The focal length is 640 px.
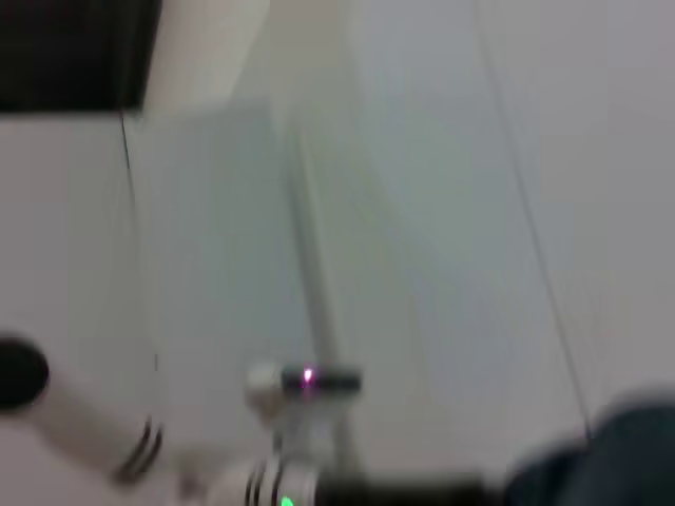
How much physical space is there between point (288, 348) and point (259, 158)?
1.535 feet

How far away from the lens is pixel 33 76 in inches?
150.36

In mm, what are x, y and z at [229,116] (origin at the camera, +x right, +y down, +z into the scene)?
(-283, -342, 1578)

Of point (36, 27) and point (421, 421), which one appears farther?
point (36, 27)

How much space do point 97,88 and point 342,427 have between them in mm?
3281

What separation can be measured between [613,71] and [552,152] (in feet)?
0.39

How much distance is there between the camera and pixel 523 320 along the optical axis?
32.90 inches

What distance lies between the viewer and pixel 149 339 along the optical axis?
1.44 m

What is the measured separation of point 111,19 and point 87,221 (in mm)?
2204

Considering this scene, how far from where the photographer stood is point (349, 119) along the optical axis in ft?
4.00

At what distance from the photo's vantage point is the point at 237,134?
1.57 metres

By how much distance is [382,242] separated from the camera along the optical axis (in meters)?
1.16

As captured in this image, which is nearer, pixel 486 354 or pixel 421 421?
pixel 486 354

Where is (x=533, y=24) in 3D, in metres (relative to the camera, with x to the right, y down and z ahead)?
(0.218, -0.266, 0.744)

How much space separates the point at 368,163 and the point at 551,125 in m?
0.47

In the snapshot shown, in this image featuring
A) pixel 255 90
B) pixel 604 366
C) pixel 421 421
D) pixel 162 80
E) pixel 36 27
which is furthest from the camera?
pixel 36 27

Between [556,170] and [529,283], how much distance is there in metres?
0.15

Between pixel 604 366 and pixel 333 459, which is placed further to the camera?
pixel 333 459

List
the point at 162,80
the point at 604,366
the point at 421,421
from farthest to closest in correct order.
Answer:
the point at 162,80
the point at 421,421
the point at 604,366

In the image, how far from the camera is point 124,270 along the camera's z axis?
1466 mm

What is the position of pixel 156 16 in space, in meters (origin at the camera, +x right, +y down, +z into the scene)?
(-0.810, -1.033, 2.783)

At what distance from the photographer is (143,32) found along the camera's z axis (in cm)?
290.3

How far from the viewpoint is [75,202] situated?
4.868 feet
